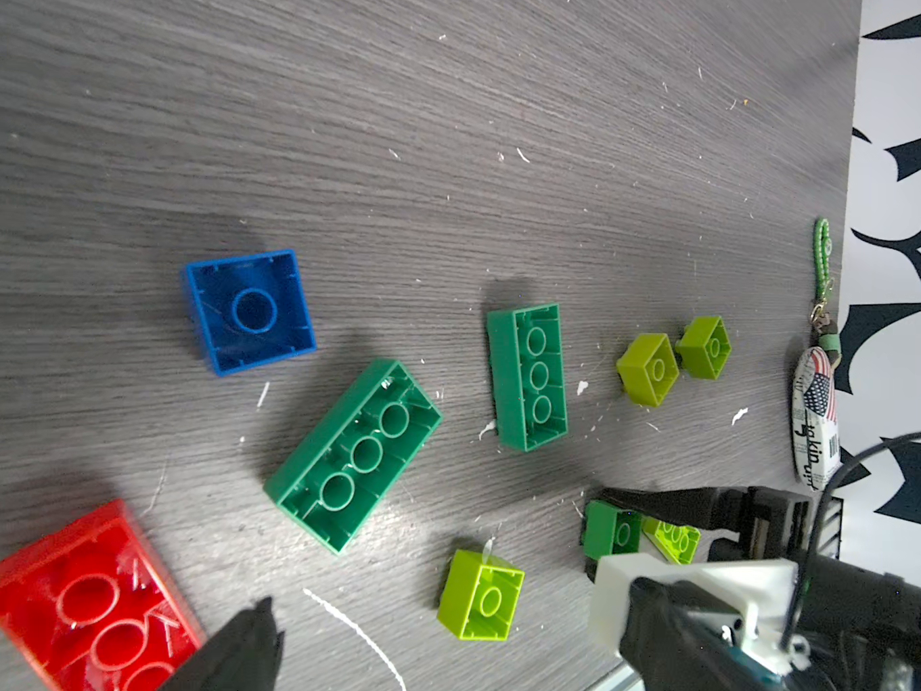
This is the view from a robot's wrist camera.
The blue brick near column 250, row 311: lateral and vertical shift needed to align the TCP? The in-plane displacement between the gripper axis and the blue brick near column 250, row 311 amounts to 0.063m left and 0.042m up.
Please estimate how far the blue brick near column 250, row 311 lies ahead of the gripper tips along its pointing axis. Counting only the direction the gripper points, the blue brick near column 250, row 311 is ahead of the jaw tips by 0.074m.
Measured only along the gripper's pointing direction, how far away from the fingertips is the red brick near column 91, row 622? Ignoring sideways offset, the red brick near column 91, row 622 is ahead of the fingertips along the approach axis by 0.019m.
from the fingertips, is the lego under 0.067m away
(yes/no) no
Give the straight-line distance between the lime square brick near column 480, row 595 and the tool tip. Measured at the fingertips, my distance to the lime square brick near column 480, row 595 is 0.124m.
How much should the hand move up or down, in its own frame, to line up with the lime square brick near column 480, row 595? The up/down move of the end effector in its own frame that lines it up with the lime square brick near column 480, row 595 is 0.090m down.
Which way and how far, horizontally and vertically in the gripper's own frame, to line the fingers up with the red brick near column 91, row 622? To center the red brick near column 91, row 622 on the tool axis, the gripper moves 0.097m left and 0.022m down.
